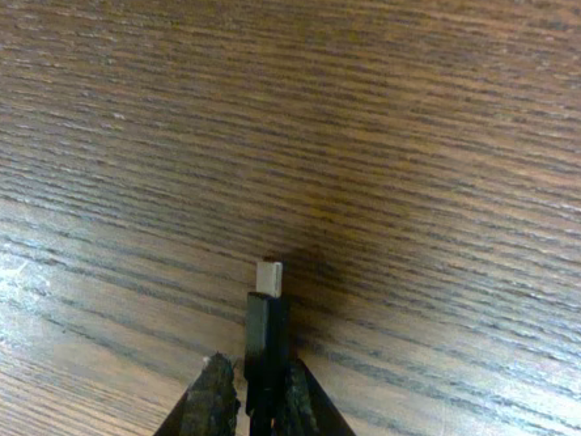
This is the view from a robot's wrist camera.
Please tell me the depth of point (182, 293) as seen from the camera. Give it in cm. 9.8 centimeters.
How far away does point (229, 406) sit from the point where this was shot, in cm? 8.9 centimeters.
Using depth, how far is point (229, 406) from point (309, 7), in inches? 3.2 inches.
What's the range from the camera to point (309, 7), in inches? 3.2 inches.
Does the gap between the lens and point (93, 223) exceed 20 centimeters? No.
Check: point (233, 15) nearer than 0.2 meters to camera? Yes.
